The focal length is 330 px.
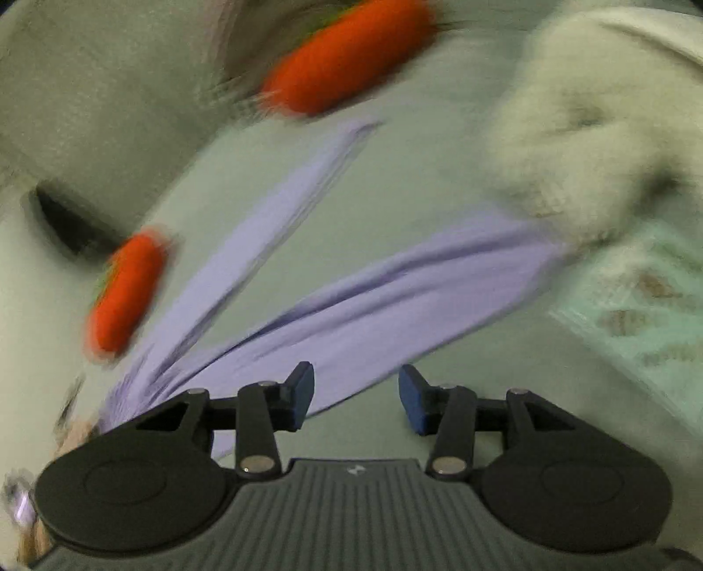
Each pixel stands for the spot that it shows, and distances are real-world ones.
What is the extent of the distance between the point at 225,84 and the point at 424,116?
0.784 meters

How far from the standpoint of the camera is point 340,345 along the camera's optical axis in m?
0.256

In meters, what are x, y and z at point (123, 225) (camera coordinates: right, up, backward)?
(-1.983, 0.559, -2.262)

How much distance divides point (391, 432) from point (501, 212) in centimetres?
17.6

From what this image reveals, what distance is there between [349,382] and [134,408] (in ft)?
1.468

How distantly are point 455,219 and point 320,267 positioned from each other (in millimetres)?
140

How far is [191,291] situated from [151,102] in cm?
222.6

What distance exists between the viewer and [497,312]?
7.56 inches

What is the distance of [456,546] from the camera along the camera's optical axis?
3.6cm

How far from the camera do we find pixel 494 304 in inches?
7.71

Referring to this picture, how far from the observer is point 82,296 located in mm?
2048

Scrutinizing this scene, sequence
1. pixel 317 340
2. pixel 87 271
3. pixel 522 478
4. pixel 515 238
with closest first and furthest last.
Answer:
pixel 522 478, pixel 515 238, pixel 317 340, pixel 87 271

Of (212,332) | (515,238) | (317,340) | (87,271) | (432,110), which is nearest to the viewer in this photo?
(515,238)

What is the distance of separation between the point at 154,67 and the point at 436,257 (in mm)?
2546

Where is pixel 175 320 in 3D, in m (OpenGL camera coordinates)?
(-0.297, -0.050, -0.488)

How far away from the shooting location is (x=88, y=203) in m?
1.999

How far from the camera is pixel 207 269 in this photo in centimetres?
50.1

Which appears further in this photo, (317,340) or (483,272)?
(317,340)

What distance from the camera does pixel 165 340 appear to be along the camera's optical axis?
47.7cm

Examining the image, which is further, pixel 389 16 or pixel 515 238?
pixel 389 16

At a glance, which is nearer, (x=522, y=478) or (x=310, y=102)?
(x=522, y=478)

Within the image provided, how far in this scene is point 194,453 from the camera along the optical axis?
57mm

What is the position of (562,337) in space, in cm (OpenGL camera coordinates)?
(11.9, -2.7, -15.7)
